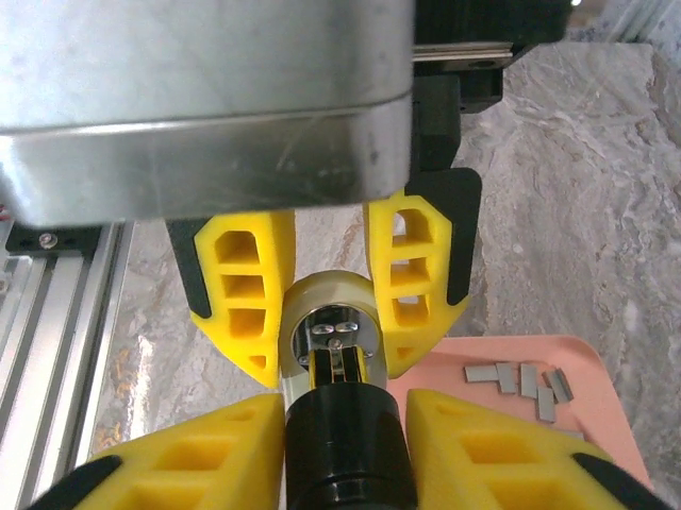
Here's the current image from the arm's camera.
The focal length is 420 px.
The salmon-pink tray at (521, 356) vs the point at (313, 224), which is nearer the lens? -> The salmon-pink tray at (521, 356)
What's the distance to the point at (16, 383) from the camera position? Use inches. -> Around 12.0 inches
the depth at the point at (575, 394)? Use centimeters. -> Around 32.5 centimeters
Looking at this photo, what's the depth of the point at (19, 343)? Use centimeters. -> Around 31.9 centimeters
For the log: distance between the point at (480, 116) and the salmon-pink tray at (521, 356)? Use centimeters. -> Around 30.6 centimeters
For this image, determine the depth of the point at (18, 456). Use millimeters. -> Around 279 millimeters
